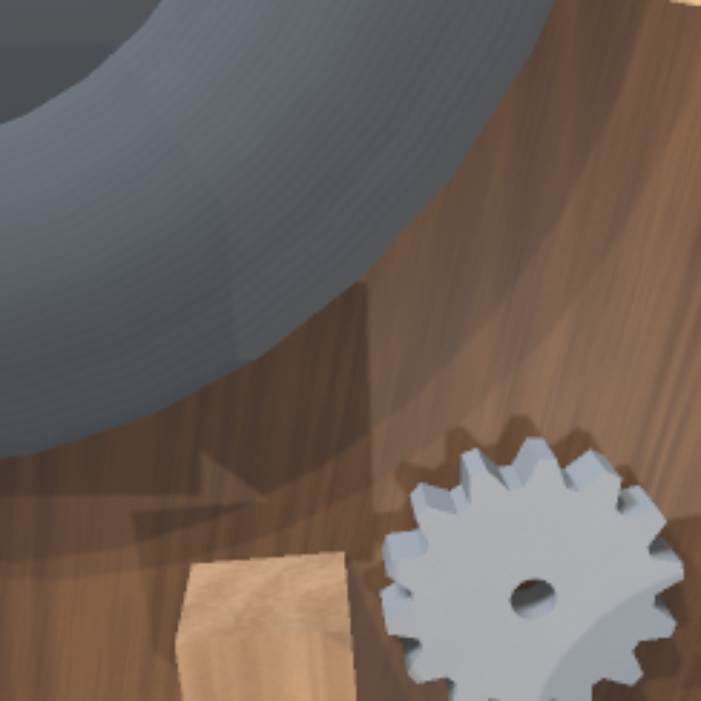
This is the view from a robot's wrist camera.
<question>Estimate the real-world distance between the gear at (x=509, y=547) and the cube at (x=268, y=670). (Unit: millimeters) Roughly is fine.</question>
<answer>49 mm</answer>
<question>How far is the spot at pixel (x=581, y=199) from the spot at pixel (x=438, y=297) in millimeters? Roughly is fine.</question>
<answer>29 mm</answer>
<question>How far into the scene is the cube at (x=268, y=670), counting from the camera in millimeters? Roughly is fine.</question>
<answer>171 mm</answer>
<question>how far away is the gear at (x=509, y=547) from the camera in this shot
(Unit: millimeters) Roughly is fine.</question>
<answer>187 mm</answer>
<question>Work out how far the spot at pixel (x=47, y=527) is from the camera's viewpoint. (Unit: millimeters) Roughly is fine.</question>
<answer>194 mm</answer>
